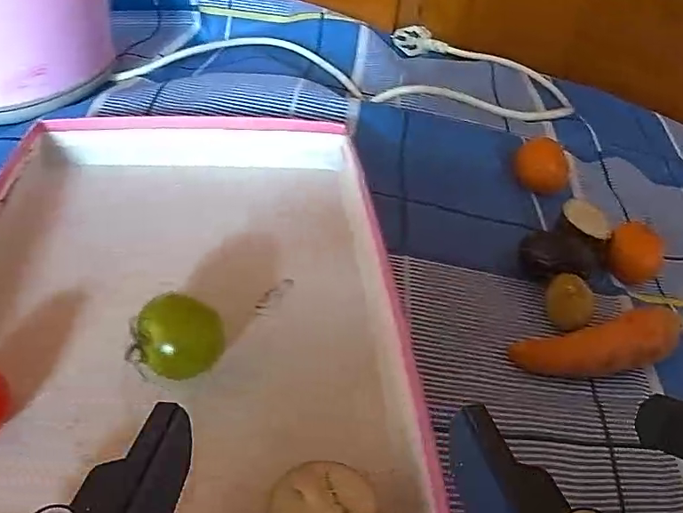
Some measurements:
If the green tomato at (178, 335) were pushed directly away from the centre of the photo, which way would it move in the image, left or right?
left
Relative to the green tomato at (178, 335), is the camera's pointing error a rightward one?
yes
